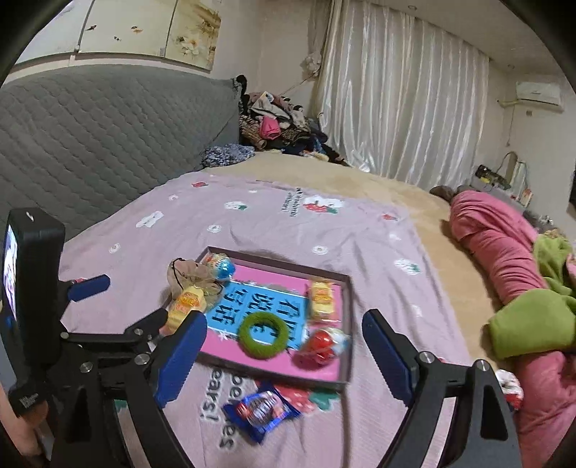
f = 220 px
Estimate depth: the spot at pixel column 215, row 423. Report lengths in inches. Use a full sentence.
In this image, the depth of the spot at pixel column 215, row 423 is roughly 7.9 in.
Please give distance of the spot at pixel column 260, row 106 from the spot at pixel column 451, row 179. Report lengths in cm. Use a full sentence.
The distance from the spot at pixel column 260, row 106 to the spot at pixel column 451, row 179 is 244.2 cm.
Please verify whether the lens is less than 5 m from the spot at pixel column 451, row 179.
yes
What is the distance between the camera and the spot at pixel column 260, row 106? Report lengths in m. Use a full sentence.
From where the picture was taken, the spot at pixel column 260, row 106 is about 1.604 m away.
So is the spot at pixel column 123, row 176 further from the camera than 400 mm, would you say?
yes
